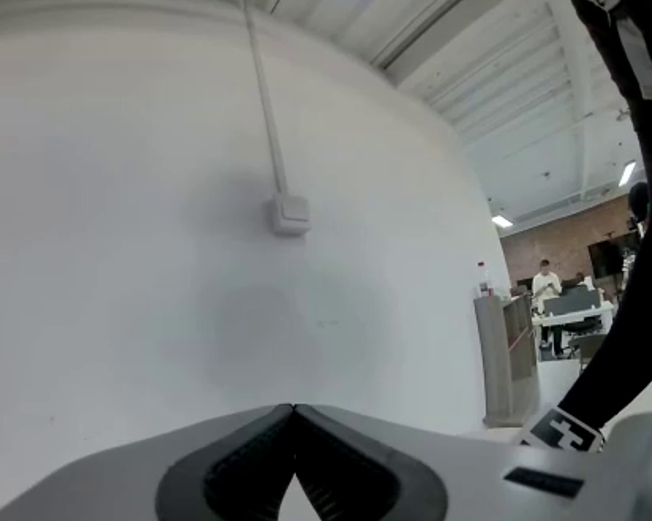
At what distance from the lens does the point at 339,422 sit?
85 millimetres

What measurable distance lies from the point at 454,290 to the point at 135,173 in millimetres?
1186

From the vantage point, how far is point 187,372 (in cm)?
35.5

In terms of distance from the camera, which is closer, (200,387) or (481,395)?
(200,387)

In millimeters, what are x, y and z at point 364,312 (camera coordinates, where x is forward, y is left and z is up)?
(645, -108, -142)

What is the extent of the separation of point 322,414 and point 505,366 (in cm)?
126.8

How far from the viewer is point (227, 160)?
0.537m

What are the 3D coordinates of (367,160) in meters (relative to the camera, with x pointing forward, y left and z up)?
(0.895, -0.163, 0.381)

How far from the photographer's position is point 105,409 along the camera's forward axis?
0.253 meters

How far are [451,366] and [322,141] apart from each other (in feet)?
3.120

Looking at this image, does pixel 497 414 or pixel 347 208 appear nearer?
pixel 347 208

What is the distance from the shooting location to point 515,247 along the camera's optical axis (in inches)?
195.18

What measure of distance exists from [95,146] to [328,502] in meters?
0.676

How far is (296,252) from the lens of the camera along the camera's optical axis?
572 millimetres

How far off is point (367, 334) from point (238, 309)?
35.7 centimetres

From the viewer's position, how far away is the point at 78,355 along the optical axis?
10.05 inches

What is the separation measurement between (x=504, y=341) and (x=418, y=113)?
1.521 metres

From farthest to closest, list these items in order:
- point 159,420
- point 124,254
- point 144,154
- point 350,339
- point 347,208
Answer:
1. point 347,208
2. point 350,339
3. point 144,154
4. point 124,254
5. point 159,420

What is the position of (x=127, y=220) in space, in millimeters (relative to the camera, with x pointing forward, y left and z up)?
(369, 377, 86)

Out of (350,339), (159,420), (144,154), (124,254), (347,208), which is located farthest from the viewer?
(347,208)

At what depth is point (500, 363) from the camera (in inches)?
37.53

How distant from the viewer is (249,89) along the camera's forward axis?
2.180ft

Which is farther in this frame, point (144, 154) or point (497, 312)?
point (497, 312)
